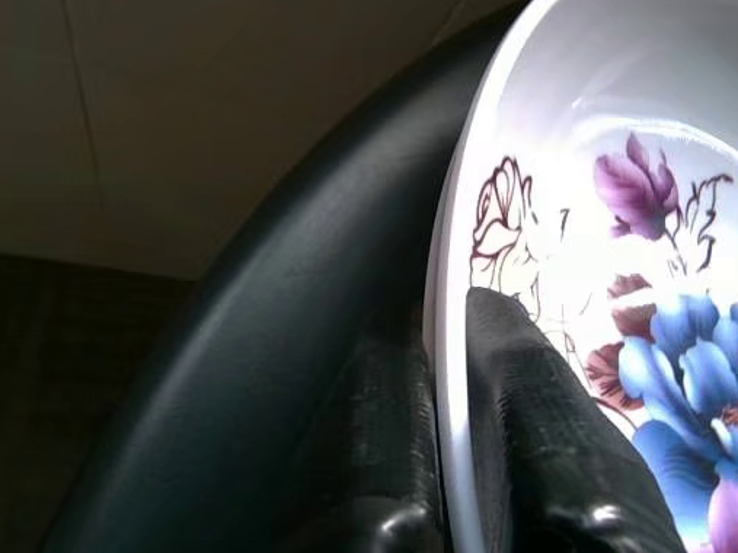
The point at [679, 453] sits 4.9 inches from the camera.
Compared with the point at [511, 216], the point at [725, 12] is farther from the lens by 1.0 inches.
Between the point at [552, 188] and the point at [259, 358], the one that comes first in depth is the point at [259, 358].
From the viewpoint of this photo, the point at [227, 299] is 4.0 inches away.
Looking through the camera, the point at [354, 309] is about 4.2 inches away.
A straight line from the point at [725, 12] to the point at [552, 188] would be 2.7 inches long.
